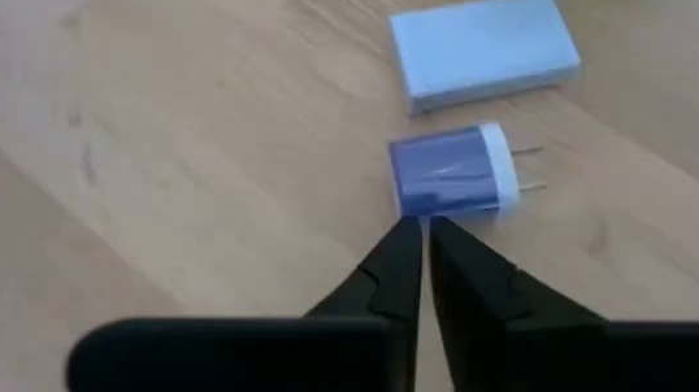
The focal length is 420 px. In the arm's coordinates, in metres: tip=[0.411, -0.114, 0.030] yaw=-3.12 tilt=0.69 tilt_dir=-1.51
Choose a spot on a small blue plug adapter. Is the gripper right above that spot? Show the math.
Small blue plug adapter: pixel (455, 174)
Where the gripper would land: (419, 249)
Error right in the picture ~ 0.009 m
Error up in the picture ~ 0.017 m
Picture right, in the arm's axes = (cos(yaw), sin(yaw)) = (cos(-3.12), sin(-3.12)) = (-1.000, -0.022)
Picture up, in the arm's axes = (-sin(yaw), cos(yaw)) = (0.022, -1.000)
Move = error right * picture right + error up * picture up = 0.009 * (-1.000, -0.022) + 0.017 * (0.022, -1.000) = (-0.009, -0.017) m
Target = tip + move = (0.411, -0.114) + (-0.009, -0.017) = (0.402, -0.131) m
Distance to move = sqrt((-0.009)**2 + (-0.017)**2) = 0.019 m
Lined up (within 0.02 m)? 0.019 < 0.02, so yes
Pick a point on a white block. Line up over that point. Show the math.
White block: pixel (486, 48)
Where the gripper would land: (419, 249)
Error right in the picture ~ 0.024 m
Error up in the picture ~ 0.066 m
Picture right, in the arm's axes = (cos(yaw), sin(yaw)) = (cos(-3.12), sin(-3.12)) = (-1.000, -0.022)
Picture up, in the arm's axes = (-sin(yaw), cos(yaw)) = (0.022, -1.000)
Move = error right * picture right + error up * picture up = 0.024 * (-1.000, -0.022) + 0.066 * (0.022, -1.000) = (-0.023, -0.067) m
Target = tip + move = (0.411, -0.114) + (-0.023, -0.067) = (0.388, -0.181) m
Distance to move = sqrt((-0.023)**2 + (-0.067)**2) = 0.071 m
Lined up before the move (within 0.02 m)? 0.071 >= 0.02, so no
